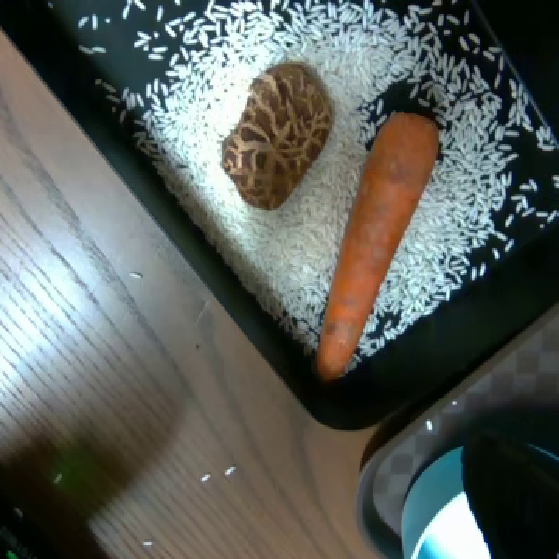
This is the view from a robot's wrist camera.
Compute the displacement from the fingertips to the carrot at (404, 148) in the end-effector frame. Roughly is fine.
Right by 8 cm, then up by 3 cm, then forward by 15 cm.
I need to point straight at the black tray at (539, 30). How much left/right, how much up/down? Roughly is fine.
Right by 13 cm, then up by 7 cm.
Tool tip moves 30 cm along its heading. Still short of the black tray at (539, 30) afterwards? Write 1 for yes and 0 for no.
0
